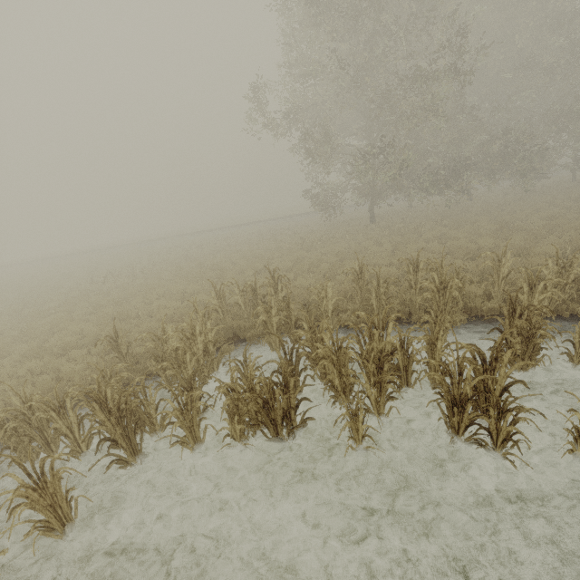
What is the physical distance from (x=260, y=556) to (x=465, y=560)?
2.55 m

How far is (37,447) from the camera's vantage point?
5.28 m

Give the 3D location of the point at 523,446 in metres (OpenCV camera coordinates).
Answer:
(3.66, 2.45, 4.55)

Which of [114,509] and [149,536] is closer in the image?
[149,536]

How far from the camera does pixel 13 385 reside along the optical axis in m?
7.14

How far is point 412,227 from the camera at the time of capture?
56.9ft

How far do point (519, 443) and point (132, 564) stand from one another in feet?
19.6

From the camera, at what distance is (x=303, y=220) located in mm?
31859

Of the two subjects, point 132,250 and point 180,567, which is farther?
point 132,250

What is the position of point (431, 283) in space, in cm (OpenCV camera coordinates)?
(311, -15, 637)

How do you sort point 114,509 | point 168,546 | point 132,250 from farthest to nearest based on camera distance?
point 132,250 > point 114,509 > point 168,546

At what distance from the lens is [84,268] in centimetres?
2400

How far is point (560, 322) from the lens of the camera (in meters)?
6.87

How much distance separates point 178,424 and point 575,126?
89.7 feet

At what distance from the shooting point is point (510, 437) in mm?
4062

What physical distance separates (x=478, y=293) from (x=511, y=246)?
600 cm

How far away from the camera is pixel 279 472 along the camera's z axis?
16.1ft

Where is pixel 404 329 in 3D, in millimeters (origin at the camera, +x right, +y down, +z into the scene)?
(3073, 1057, 7773)

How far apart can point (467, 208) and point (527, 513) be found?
2203cm

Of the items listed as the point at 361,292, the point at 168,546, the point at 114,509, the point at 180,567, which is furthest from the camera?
the point at 361,292

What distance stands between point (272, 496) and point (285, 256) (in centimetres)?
1276

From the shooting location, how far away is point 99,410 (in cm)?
499

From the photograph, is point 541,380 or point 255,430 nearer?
point 255,430
